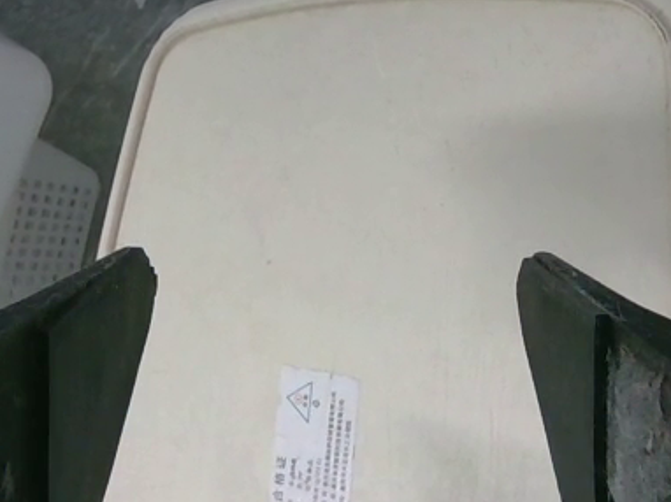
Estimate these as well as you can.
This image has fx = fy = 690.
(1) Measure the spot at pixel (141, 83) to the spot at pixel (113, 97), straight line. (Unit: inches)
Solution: It's about 13.2 in.
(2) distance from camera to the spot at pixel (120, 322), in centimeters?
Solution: I'd estimate 13.0 cm.
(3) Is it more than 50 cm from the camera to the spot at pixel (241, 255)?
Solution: No.
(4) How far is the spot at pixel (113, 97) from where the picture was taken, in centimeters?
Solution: The camera is 60.4 cm from the spot at pixel (113, 97).
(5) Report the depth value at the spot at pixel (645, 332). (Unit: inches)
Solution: I'd say 3.8 in.
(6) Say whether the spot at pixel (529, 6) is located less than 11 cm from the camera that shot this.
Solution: No.
